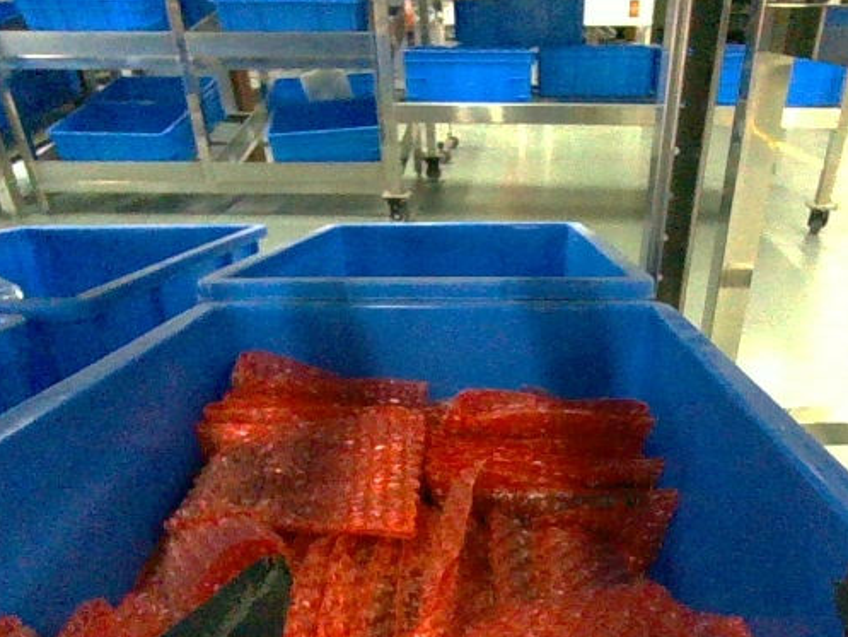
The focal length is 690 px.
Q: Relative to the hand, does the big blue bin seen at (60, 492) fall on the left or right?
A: Left
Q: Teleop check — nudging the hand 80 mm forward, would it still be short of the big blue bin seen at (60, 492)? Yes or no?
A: Yes
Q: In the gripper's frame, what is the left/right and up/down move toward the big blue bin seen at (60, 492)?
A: Left by 209 mm, then down by 113 mm
